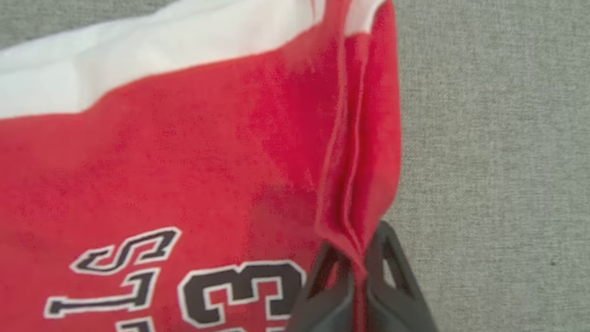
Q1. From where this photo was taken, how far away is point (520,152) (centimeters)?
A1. 15.7 cm.

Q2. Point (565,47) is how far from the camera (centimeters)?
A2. 16.6 cm.

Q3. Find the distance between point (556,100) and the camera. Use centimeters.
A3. 16.2 cm.

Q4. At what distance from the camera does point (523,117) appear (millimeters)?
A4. 159 mm.

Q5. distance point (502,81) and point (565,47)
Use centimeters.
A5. 3.5 cm.

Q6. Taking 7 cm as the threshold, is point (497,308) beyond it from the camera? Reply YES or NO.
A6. YES.

